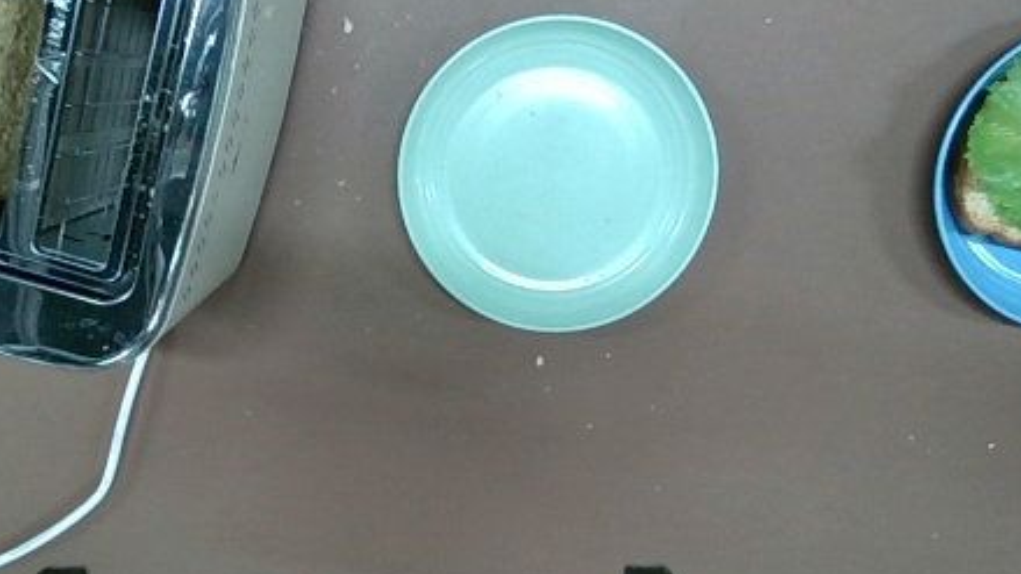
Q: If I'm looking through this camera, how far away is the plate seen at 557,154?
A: approx. 0.577 metres
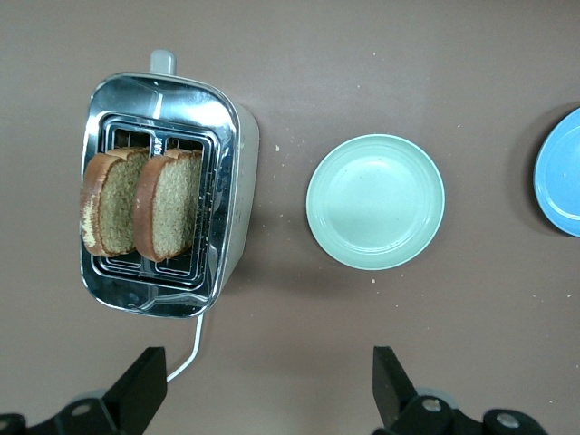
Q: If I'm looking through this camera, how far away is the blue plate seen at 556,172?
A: approx. 0.507 metres
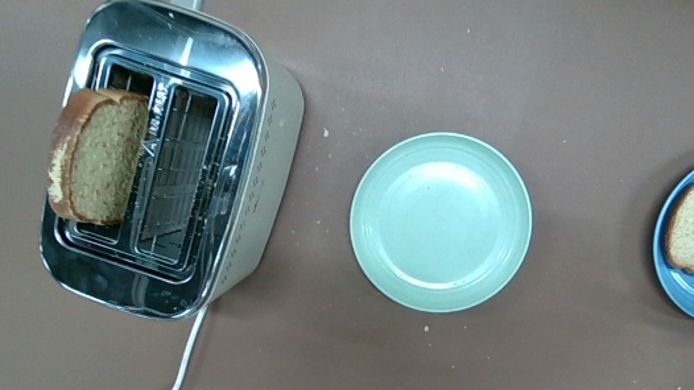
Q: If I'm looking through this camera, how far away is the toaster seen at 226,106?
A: approx. 0.392 metres
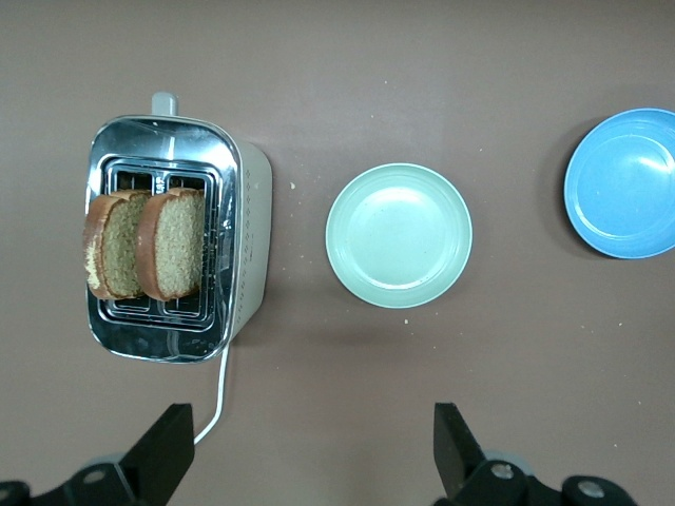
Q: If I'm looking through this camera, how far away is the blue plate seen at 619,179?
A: approx. 0.553 metres
